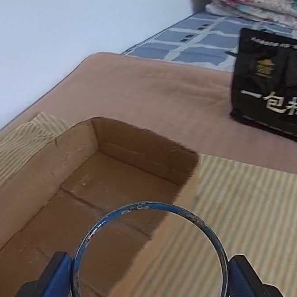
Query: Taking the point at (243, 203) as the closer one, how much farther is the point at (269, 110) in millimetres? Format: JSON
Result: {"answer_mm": 81}
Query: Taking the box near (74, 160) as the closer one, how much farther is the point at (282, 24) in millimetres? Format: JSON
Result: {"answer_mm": 572}
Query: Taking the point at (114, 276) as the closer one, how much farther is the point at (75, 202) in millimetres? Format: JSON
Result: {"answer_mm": 75}
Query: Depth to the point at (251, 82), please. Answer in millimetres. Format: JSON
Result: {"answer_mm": 384}
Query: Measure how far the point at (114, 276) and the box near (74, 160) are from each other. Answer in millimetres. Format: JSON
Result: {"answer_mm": 168}
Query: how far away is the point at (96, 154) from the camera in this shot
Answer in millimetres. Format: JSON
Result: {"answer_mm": 380}
